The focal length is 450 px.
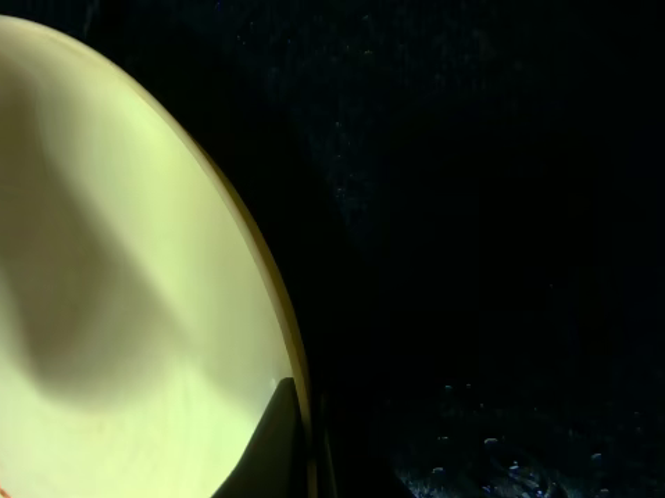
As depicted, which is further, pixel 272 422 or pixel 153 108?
pixel 153 108

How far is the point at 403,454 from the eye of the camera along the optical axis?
0.094 meters

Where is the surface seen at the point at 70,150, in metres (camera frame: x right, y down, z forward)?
(-0.069, -0.026, 0.113)

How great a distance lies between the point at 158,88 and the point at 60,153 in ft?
0.116

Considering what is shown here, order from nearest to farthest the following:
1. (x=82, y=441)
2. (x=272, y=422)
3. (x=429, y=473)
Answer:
(x=272, y=422) → (x=429, y=473) → (x=82, y=441)

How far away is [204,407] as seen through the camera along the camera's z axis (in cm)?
10.6

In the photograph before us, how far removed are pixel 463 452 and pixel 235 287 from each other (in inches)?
2.26

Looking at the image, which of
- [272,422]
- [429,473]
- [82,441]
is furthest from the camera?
[82,441]

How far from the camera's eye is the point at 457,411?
9.0cm

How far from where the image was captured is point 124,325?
112 millimetres

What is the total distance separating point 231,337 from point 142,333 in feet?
0.088

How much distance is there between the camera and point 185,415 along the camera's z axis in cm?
10.8

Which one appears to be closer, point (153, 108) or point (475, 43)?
point (475, 43)

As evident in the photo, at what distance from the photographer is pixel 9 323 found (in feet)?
0.421

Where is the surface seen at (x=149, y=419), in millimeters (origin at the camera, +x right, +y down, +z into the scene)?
(-47, 44, 113)

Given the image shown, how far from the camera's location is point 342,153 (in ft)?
0.301

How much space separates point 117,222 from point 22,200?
0.122 feet

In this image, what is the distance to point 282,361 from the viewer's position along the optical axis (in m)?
0.096

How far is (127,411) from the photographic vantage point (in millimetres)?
115

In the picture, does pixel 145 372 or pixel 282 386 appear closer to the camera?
pixel 282 386

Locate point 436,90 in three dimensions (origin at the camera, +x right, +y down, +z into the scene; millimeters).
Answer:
(19, -29, 84)

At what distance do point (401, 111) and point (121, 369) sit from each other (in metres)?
0.094

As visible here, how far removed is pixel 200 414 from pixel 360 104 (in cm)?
8.0
